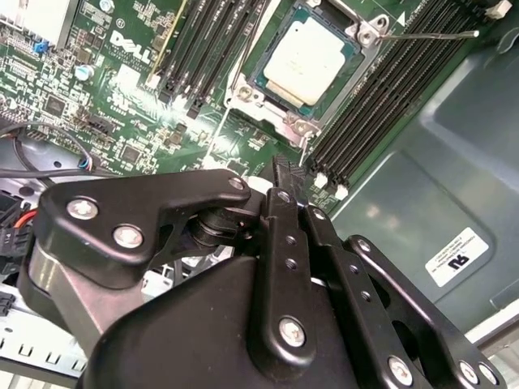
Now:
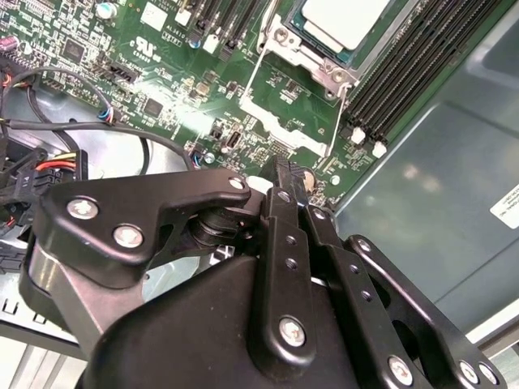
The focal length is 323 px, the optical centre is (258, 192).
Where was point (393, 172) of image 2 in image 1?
[356, 211]
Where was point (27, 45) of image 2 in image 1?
[12, 101]
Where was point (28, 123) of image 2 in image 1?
[14, 172]
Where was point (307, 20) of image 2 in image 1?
[269, 80]
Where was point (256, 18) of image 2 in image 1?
[223, 76]
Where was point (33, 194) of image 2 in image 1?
[14, 251]
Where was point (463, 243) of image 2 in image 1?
hidden
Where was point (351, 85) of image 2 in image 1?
[313, 135]
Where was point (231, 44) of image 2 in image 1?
[199, 101]
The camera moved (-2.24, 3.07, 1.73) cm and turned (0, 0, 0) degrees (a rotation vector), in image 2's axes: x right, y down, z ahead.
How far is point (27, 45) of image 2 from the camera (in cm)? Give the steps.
In image 1: (12, 101)
Lens distortion: small
Corrected for the turn = (12, 101) rotated by (0, 0, 0) degrees = (12, 101)
Parallax in y = 101 - 45 = 56 px
Pixels from centre = 101 - 192 = -91 px
Depth = (focal length × move down - pixels from centre × move ahead) / parallax = (323 × 3.07 - (-91) × 1.73) / 56 = (991.61 - (-157.43)) / 56 = 1149.04 / 56 = 20.5 cm
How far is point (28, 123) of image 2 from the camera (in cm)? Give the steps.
In image 1: (14, 172)
Lens distortion: small
Corrected for the turn = (14, 172) rotated by (0, 0, 0) degrees = (14, 172)
Parallax in y = 172 - 123 = 49 px
Pixels from centre = 172 - 192 = -20 px
Depth = (focal length × move down - pixels from centre × move ahead) / parallax = (323 × 3.07 - (-20) × 1.73) / 49 = (991.61 - (-34.6)) / 49 = 1026.21 / 49 = 20.9 cm
